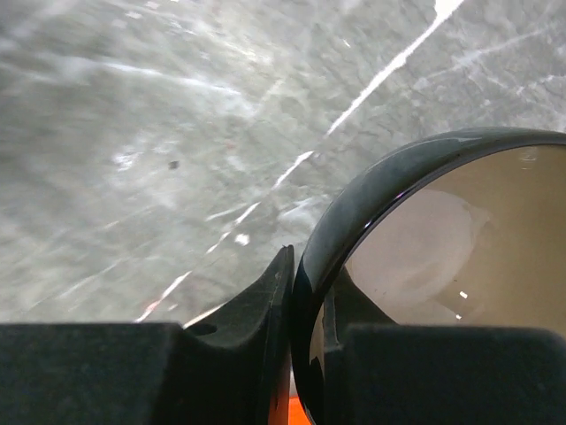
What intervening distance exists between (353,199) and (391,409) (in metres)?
0.07

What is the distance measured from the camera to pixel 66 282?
238 millimetres

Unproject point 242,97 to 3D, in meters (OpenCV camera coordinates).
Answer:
(-0.020, -0.059, 0.202)

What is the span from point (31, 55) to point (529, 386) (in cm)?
24.8

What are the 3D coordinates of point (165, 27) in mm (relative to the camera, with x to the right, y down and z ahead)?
(-58, -92, 197)

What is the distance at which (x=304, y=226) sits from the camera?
0.22 metres

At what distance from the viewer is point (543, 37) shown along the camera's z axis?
180mm

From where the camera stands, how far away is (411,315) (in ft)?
0.47

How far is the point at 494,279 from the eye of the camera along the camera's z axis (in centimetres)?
14.1

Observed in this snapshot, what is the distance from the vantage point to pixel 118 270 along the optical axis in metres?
0.23

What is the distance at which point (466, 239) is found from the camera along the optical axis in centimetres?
13.8

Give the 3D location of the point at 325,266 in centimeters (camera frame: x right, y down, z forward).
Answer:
(1.1, 1.4, 10.0)

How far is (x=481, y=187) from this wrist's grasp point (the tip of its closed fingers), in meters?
0.07

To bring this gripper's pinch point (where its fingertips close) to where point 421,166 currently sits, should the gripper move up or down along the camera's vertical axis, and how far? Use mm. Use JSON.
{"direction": "up", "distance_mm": 29}

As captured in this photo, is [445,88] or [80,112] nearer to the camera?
[445,88]

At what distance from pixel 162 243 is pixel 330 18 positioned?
0.15 metres

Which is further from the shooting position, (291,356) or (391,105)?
(391,105)

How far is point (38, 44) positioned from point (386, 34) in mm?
175

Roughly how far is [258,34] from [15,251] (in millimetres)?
183

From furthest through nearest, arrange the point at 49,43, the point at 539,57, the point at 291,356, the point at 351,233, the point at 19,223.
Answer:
the point at 19,223 → the point at 49,43 → the point at 539,57 → the point at 291,356 → the point at 351,233

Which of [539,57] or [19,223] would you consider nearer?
[539,57]

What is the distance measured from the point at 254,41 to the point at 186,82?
41 mm

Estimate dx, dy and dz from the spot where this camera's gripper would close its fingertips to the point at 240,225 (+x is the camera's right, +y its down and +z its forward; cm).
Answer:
(-3.4, -1.1, 7.1)

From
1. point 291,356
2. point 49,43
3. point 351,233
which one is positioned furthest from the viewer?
point 49,43

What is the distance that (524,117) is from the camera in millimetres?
190

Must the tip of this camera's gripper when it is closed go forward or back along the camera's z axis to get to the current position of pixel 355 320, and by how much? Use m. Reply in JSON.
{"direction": "back", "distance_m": 0.069}

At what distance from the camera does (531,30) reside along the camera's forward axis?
18.0 cm
